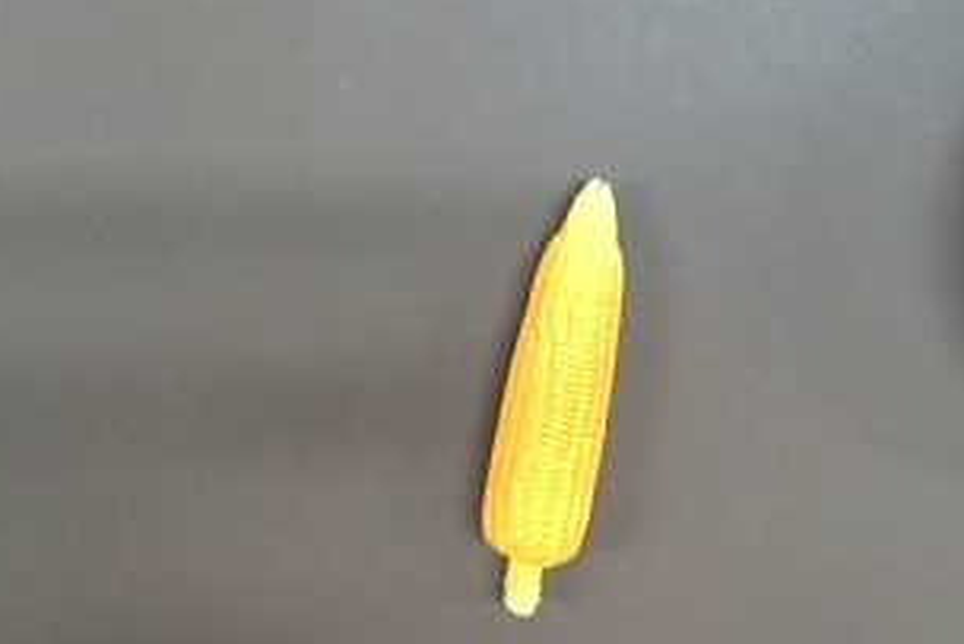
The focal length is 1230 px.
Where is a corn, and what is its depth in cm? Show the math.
Pixel: (534, 509)
Endpoints: (515, 615), (601, 182)
Span in pixels = √((601 − 515)² + (615 − 182)²) = 441 px
Physical span ≈ 21.4 cm
Distance from the camera = focal length × physical span / span in pixels = 1230 × 21.4 / 441 = 59.7 cm
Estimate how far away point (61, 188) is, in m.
0.594
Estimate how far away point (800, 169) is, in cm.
57.4
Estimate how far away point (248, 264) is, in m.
0.595
